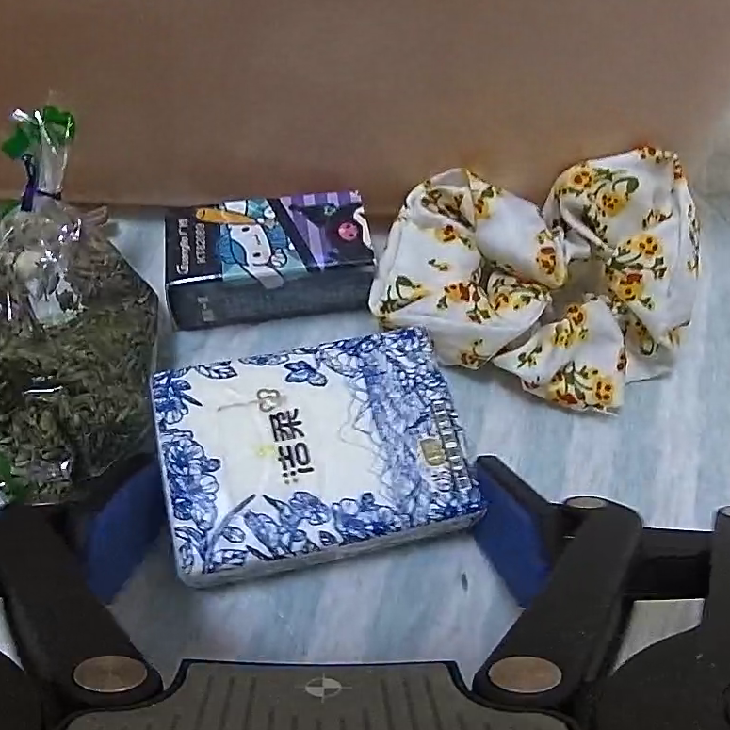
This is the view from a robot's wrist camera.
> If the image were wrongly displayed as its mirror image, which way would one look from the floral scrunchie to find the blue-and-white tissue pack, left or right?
right
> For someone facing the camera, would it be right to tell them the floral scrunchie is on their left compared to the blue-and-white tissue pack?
yes
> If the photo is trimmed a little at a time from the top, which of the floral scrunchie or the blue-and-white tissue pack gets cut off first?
the floral scrunchie
